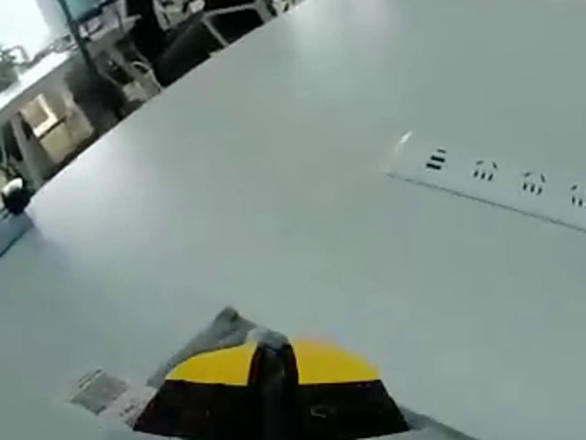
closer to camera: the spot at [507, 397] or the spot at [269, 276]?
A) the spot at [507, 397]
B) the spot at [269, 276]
A) the spot at [507, 397]

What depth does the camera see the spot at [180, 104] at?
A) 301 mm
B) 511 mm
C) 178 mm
B) 511 mm

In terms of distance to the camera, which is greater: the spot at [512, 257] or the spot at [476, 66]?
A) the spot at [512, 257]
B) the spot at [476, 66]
B) the spot at [476, 66]

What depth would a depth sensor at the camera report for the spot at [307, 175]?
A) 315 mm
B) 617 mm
A) 315 mm

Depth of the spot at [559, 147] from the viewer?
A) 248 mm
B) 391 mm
A) 248 mm

